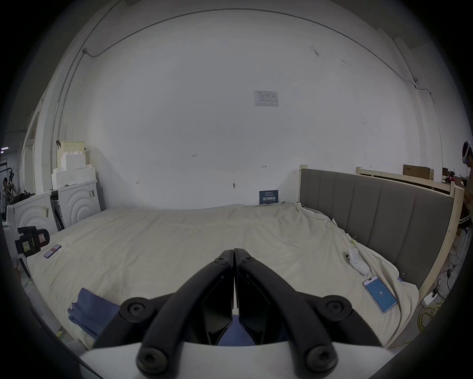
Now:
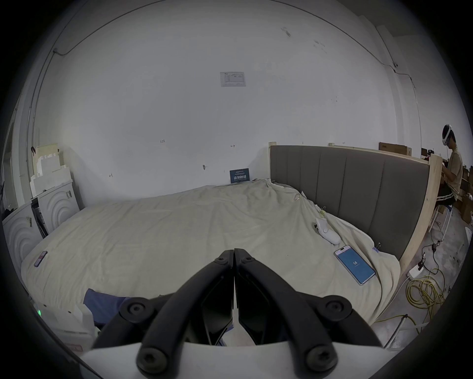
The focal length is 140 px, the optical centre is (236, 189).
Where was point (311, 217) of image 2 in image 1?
[343, 246]
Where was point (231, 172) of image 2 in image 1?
[261, 192]
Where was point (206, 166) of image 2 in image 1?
[236, 185]
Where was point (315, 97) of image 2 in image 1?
[344, 119]
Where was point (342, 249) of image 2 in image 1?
[370, 279]
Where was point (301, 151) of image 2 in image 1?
[335, 178]
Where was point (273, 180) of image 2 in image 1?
[302, 204]
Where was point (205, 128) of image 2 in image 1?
[238, 146]
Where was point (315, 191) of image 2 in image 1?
[347, 219]
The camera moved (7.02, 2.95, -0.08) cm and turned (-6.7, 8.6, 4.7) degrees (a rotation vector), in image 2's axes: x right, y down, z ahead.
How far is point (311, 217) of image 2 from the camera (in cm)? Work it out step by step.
In image 1: (343, 246)
Lens distortion: too large to triangulate
Estimated depth ≈ 53.4 cm
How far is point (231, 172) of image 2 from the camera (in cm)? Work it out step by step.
In image 1: (261, 192)
Lens distortion: small
With the camera's turn undone = (261, 192) rotated by (6.7, -8.6, -4.7) degrees = (239, 174)
Disparity in x = 239 − 231 = 8 px, too small to triangulate
Estimated depth ≈ 124.2 cm
